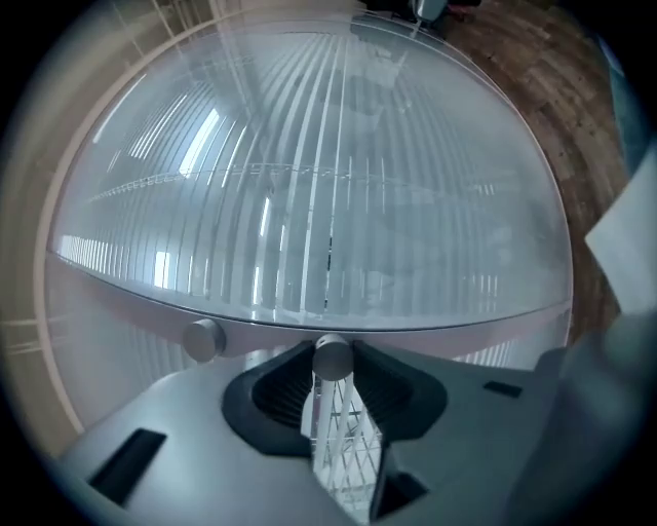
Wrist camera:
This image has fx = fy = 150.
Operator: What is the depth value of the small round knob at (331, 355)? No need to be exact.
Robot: 104 mm
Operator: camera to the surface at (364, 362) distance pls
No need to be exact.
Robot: 83 mm
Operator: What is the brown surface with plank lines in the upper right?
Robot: A wood-look floor
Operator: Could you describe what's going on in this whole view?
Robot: A wide, round fisheye view shows a gray gripper with black jaws in front of a large, shiny, translucent curved surface with pale stripes and bright reflections. A metal grid shows through the gap between the jaws. Wood-look flooring is visible to the upper right, and a pale surface runs along the left.
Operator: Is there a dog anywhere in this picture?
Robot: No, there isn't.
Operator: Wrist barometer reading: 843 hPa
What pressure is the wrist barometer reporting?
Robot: 843 hPa
